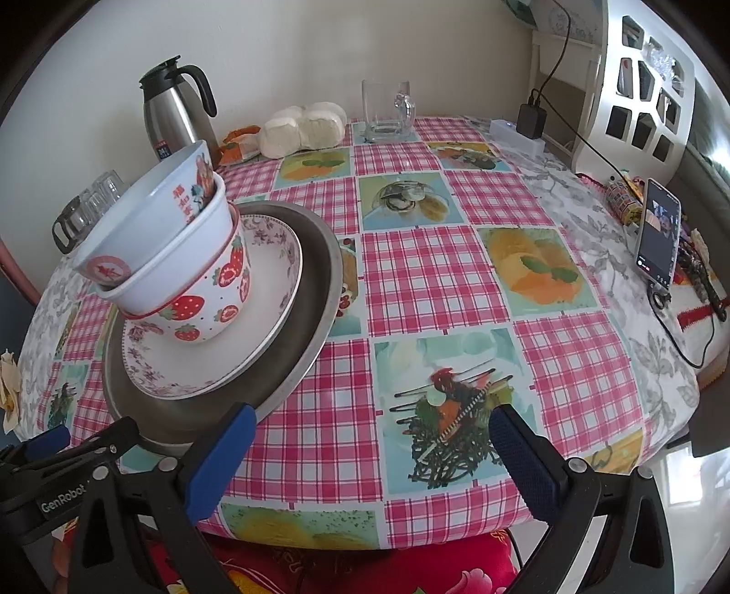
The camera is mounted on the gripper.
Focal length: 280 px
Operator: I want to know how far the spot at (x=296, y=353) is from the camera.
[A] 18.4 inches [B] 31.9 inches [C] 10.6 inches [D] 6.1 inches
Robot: D
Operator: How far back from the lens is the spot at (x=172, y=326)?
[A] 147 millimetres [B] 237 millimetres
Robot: A
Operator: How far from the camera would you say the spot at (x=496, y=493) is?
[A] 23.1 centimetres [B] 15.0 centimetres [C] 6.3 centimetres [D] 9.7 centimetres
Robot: B
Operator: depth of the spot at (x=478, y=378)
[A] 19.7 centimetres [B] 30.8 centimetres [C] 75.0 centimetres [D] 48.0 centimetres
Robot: A
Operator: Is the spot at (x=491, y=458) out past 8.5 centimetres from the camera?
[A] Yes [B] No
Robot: A
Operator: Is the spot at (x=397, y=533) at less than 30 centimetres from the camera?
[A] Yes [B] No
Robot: A
